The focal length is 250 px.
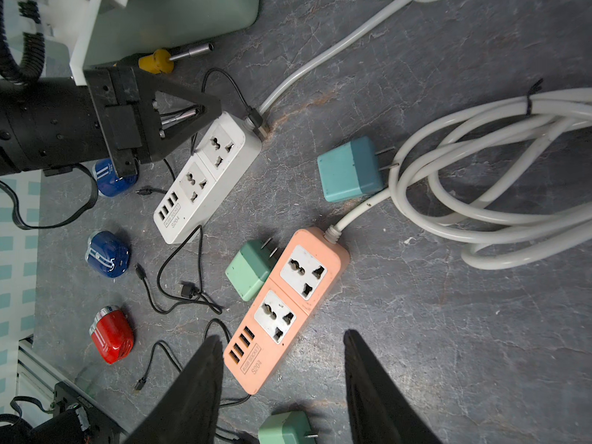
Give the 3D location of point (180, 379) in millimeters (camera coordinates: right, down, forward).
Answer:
(-34, 43, 72)

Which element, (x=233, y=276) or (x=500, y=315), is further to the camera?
(x=233, y=276)

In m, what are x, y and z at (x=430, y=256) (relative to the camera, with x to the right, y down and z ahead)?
(0.107, 0.026, 0.208)

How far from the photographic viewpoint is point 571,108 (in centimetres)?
15.6

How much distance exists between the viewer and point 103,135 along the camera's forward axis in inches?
7.27

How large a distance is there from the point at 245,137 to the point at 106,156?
12.3 cm

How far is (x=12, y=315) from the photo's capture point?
540mm

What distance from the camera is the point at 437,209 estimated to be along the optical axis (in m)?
0.206

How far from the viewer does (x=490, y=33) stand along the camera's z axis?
0.628ft

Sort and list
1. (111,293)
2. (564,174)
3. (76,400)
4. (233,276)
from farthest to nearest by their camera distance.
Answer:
(76,400) > (111,293) > (233,276) > (564,174)

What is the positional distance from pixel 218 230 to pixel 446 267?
0.775 ft

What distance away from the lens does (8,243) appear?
0.526 m

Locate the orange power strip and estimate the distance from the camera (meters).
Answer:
(255, 369), 0.240 meters

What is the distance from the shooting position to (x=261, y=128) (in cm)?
26.8

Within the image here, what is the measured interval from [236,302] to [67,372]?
0.442 m

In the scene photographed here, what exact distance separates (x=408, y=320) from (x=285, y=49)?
0.273 m

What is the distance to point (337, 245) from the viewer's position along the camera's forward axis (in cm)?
22.9

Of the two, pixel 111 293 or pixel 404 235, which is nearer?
pixel 404 235
